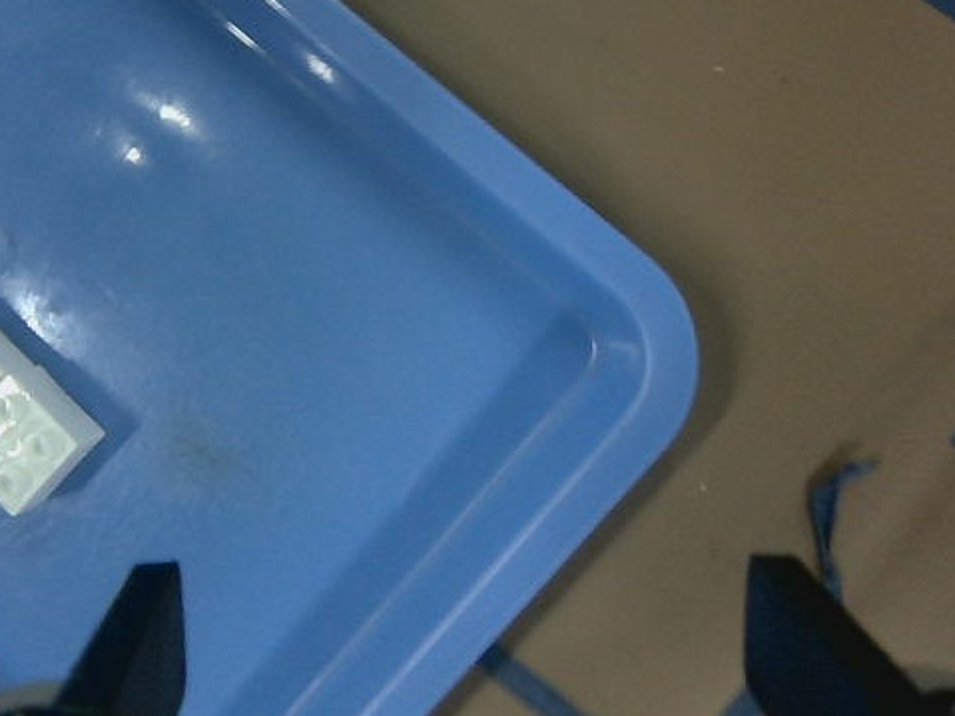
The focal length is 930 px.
* **Euclidean distance to the block at (x=24, y=437) from fingertips:** 20.7cm
* **the tray at (x=375, y=367) left or right of hand:** left
